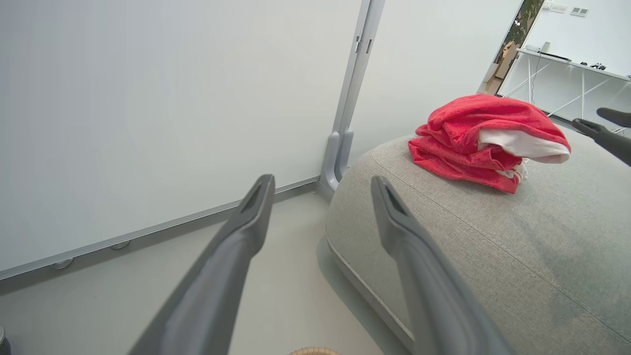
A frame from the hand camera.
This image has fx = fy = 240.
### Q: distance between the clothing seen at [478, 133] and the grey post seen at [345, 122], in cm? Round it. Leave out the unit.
46

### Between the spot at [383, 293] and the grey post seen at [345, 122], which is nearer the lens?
spot at [383, 293]

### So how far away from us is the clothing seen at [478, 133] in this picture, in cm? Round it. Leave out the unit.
33

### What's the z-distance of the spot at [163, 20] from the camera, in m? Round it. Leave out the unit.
0.36

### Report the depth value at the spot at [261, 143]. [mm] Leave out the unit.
597

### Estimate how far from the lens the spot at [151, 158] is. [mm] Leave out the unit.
450

